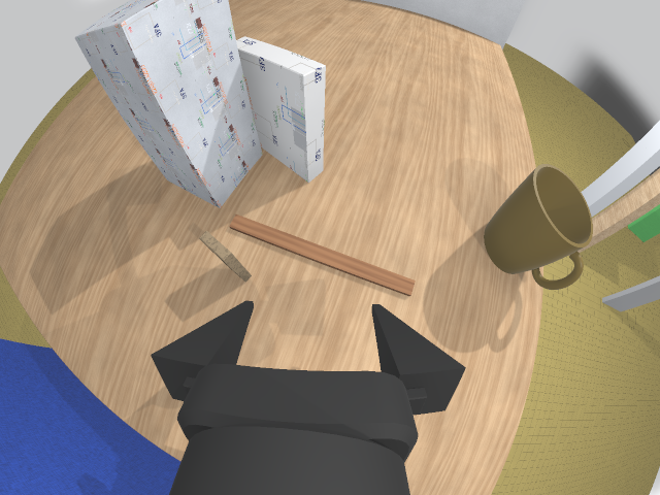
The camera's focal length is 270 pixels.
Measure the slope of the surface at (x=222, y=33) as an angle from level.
approximately 90°
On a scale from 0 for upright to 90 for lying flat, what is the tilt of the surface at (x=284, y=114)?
approximately 0°
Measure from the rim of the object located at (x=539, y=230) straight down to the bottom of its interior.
approximately 97 millimetres
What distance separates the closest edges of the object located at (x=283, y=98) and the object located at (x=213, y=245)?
approximately 112 millimetres
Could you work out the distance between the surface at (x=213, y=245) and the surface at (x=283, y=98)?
approximately 129 millimetres
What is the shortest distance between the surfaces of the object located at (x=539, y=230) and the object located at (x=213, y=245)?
approximately 238 millimetres
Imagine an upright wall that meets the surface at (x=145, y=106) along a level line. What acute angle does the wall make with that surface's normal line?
approximately 90°
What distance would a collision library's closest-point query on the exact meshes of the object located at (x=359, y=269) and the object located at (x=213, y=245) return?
approximately 27 millimetres
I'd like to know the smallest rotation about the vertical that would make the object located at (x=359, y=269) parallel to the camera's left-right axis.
approximately 21°
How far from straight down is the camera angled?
approximately 22°
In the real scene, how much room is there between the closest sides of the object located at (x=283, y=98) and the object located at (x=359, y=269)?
approximately 64 millimetres
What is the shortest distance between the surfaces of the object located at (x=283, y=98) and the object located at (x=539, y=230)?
approximately 187 millimetres
